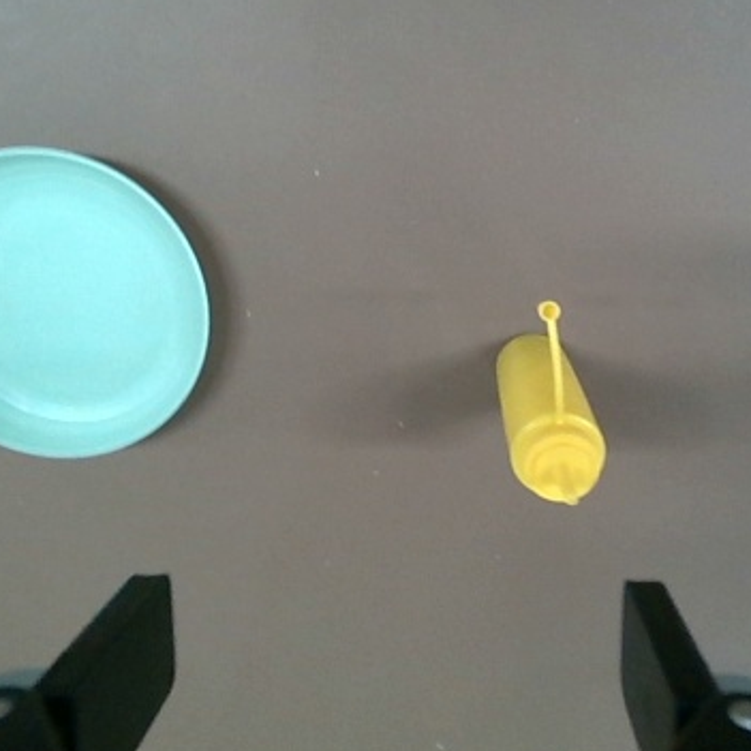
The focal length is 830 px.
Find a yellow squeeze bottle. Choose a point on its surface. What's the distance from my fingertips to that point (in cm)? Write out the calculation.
Where the fingertips would meet: pixel (404, 604), depth ≈ 16.4 cm
Yellow squeeze bottle: pixel (555, 443), depth ≈ 40.9 cm
Ahead = object depth − fingertip depth = 40.9 − 16.4 = 24.5 cm
Right of the fingertips ≈ 5.8 cm
Down from the fingertips ≈ 1.0 cm
Total distance = √(ahead² + right² + down²) = √(24.5² + 5.8² + 1.0²) = 25.2 cm
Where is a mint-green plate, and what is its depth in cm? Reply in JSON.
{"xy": [41, 287], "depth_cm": 52.8}
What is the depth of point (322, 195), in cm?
52.2
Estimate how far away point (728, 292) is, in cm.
54.4
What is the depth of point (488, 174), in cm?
52.0
